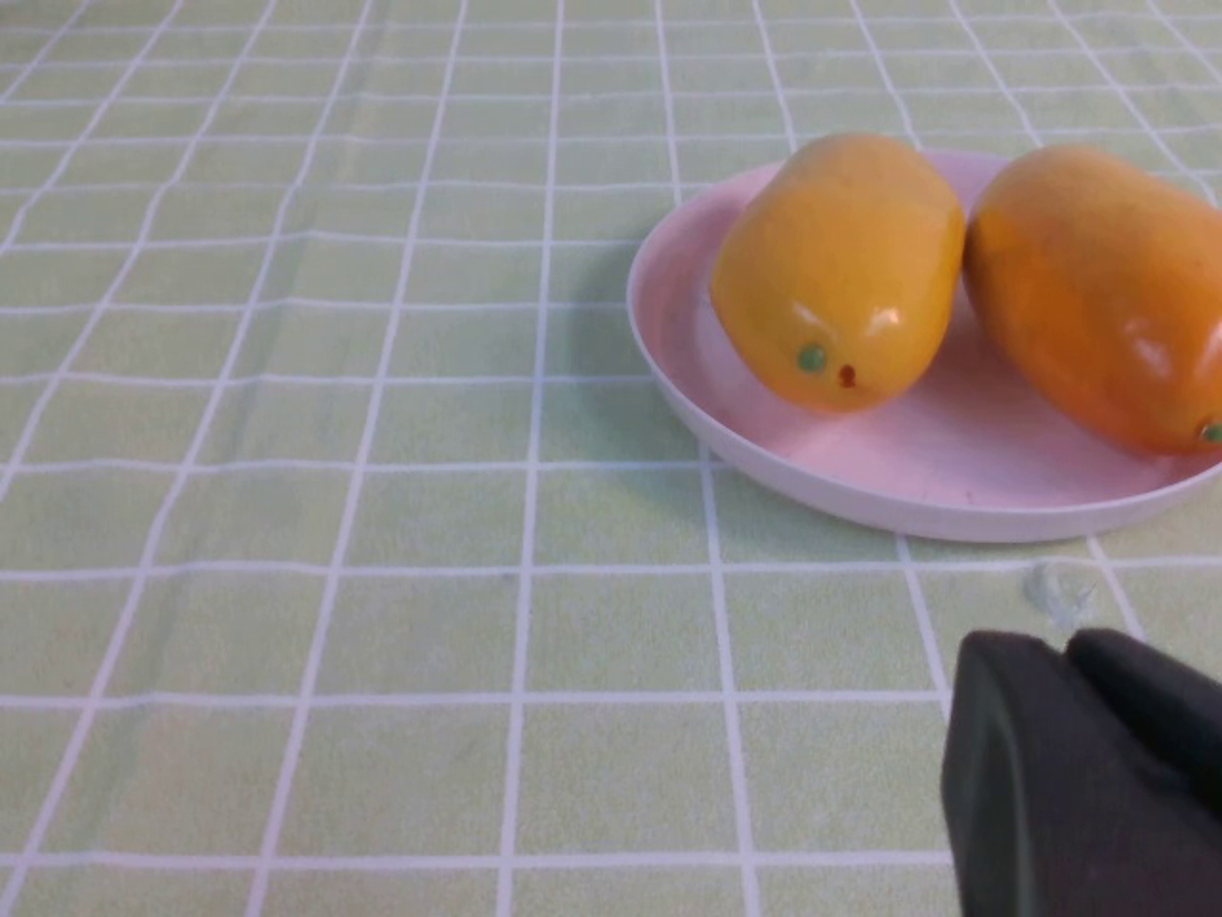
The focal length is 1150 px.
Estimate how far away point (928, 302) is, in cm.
30.2
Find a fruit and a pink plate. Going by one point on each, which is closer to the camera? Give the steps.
Fruit: pixel (833, 281), depth ≈ 29.1 cm
Pink plate: pixel (969, 459), depth ≈ 32.0 cm
Depths: 29.1 < 32.0
Closer to the camera: fruit
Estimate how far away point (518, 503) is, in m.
0.313
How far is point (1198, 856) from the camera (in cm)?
7.1
